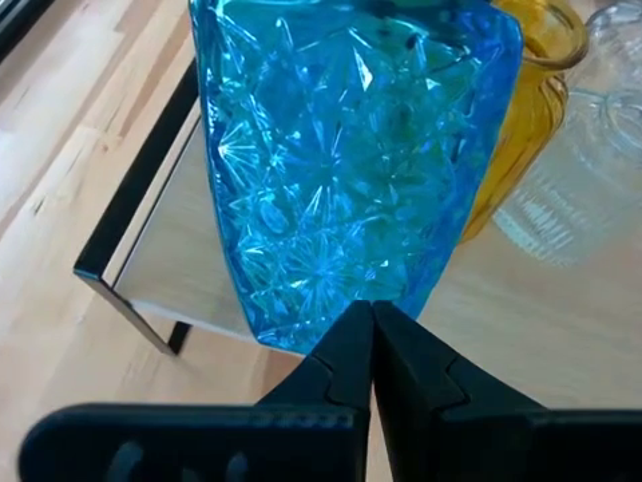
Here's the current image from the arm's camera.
[request] Estimate the camera's range to the blue vase seen at (347,161).
[reply] Approx. 100 mm
[request] is pixel (260,210) further away than 80 mm from cam
[reply] Yes
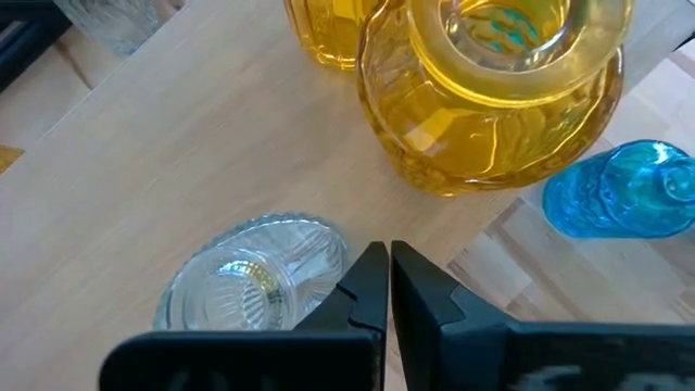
[request] Estimate the camera's range to the yellow vases seen at (494,92).
[reply] Approx. 75 mm
[request] is pixel (470,337) further away than 60 mm from cam
[reply] No
